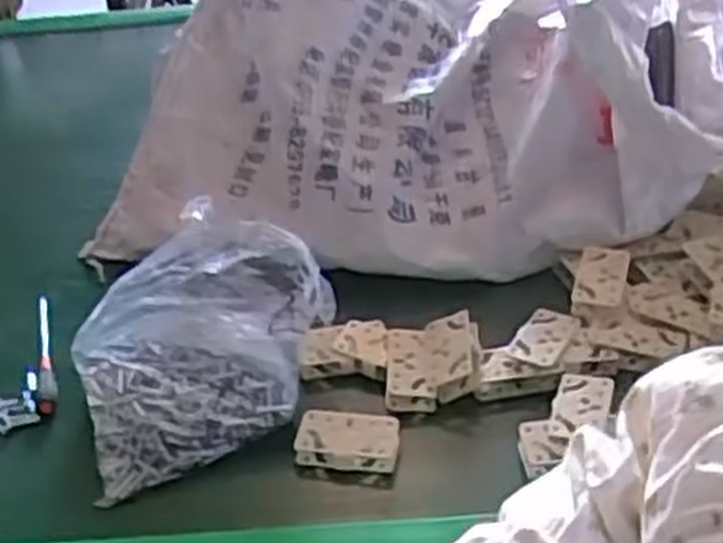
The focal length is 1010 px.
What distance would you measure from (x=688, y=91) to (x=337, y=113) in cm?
35.6

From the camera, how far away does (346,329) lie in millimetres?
903

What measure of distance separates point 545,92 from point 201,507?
533 mm

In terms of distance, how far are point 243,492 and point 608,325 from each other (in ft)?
1.12

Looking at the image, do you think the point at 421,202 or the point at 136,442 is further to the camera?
the point at 421,202

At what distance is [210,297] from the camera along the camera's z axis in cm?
89.6

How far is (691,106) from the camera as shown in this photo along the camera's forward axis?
100.8 cm

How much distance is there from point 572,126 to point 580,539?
27.77 inches

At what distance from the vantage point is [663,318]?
893mm

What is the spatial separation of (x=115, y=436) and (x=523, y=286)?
0.42 m

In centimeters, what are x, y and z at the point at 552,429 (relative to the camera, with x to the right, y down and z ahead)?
(14.7, 12.2, 78.5)

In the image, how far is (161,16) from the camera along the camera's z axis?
165.0 cm

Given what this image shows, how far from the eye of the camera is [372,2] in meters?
1.13

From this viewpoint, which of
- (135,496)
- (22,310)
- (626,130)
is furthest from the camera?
(22,310)

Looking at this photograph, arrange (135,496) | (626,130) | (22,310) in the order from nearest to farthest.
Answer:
(135,496) → (626,130) → (22,310)

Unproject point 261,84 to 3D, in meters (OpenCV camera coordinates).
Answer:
(-0.106, -0.198, 1.075)

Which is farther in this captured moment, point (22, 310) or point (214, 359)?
point (22, 310)

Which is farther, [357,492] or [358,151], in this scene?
[358,151]

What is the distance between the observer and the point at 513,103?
3.557 feet

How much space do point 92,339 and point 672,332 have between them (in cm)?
50.6

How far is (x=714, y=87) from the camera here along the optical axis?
1.02 m

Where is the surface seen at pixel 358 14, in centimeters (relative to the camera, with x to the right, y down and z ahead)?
(-0.3, -28.2, 111.1)

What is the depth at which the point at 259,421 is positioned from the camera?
815 mm
